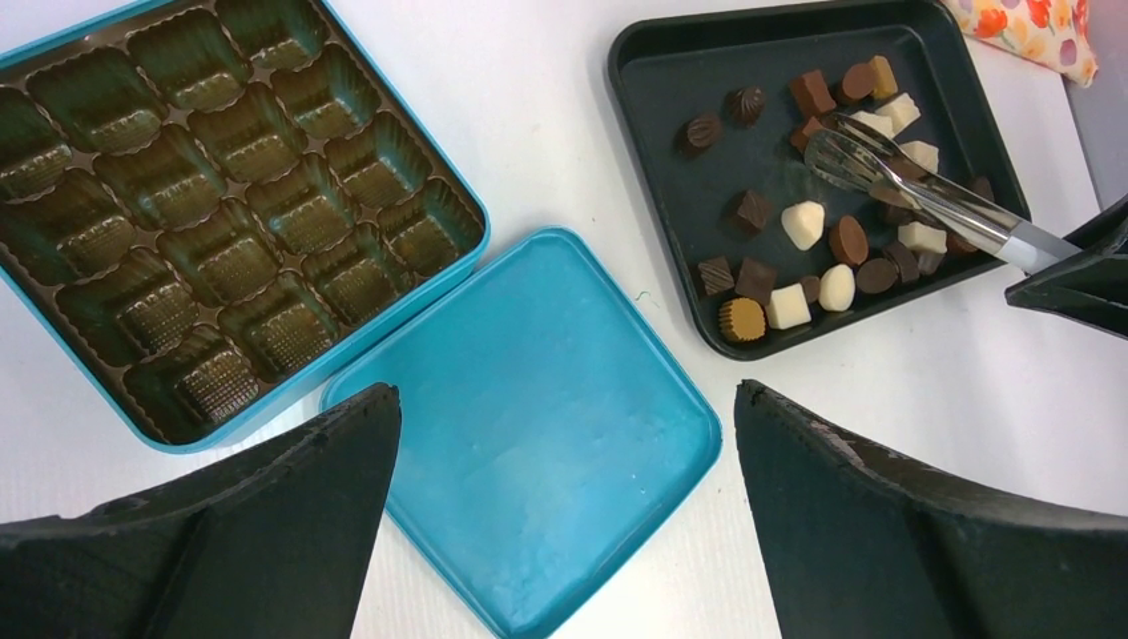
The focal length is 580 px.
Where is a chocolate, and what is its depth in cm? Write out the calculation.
Position in the image: (847, 233)
Edges: (834, 226), (865, 257)
Apparent size = √((865 - 834)² + (257 - 226)²) = 44 px
Physical size ≈ 3.3 cm
Depth = focal length · physical size / apparent size = 580 · 3.3 / 44 = 43.5 cm
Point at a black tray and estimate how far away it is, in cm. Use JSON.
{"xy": [683, 59], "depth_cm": 42.1}
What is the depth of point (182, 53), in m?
0.274
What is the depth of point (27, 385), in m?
0.269
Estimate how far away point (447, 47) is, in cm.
36.4
